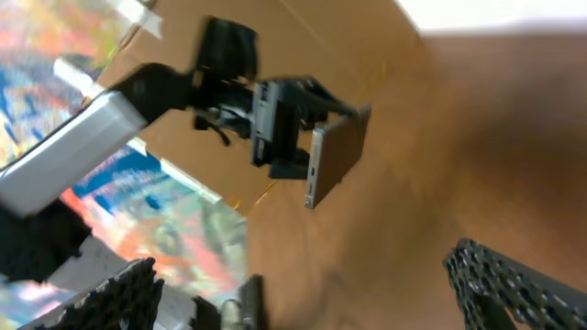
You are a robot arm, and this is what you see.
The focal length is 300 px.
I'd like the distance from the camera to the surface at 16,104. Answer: 81.5 centimeters
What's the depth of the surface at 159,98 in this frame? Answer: 32.8 centimeters
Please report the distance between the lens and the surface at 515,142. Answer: 39.9 centimeters
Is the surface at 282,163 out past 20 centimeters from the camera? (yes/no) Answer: yes
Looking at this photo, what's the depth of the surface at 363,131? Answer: 33.8 centimeters
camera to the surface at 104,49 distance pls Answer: 78.9 centimeters
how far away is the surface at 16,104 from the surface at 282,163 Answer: 90.2 centimeters
